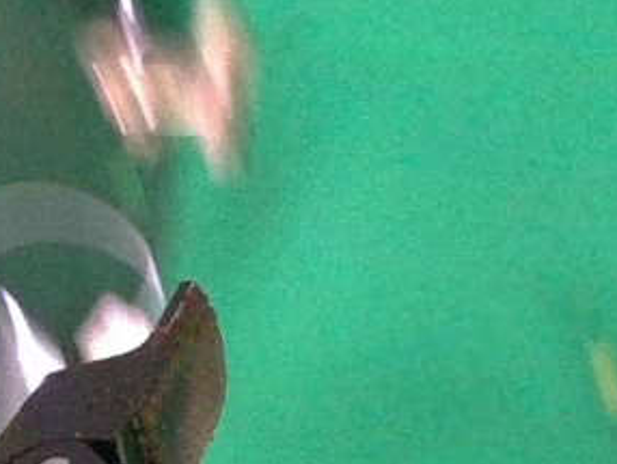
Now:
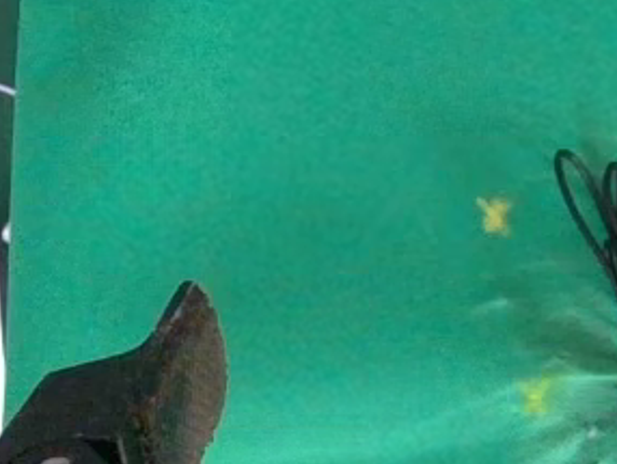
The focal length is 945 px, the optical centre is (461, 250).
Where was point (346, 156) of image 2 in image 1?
[470, 322]
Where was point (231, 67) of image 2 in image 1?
[367, 238]
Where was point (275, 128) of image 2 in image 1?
[405, 294]
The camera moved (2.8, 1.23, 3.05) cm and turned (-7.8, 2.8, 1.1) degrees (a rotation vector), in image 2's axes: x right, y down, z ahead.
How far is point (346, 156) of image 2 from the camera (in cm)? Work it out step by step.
In image 1: (470, 322)
Lens distortion: small
Corrected for the turn = (470, 322) rotated by (7.8, -2.8, -1.1) degrees = (424, 193)
Parallax in x = 424 − 346 = 78 px
Pixels from centre = 424 − 461 = -37 px
Depth = (focal length × move right − pixels from centre × move ahead) ÷ parallax = (945 × 2.8 − (-37) × 3.05) ÷ 78 = (2646 − (-112.85)) ÷ 78 = 2758.85 ÷ 78 = 35.4 cm
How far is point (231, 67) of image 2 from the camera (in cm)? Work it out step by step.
In image 1: (367, 238)
Lens distortion: small
Corrected for the turn = (367, 238) rotated by (7.8, -2.8, -1.1) degrees = (317, 110)
Parallax in x = 317 − 231 = 86 px
Pixels from centre = 317 − 461 = -144 px
Depth = (focal length × move right − pixels from centre × move ahead) ÷ parallax = (945 × 2.8 − (-144) × 3.05) ÷ 86 = (2646 − (-439.2)) ÷ 86 = 3085.2 ÷ 86 = 35.9 cm
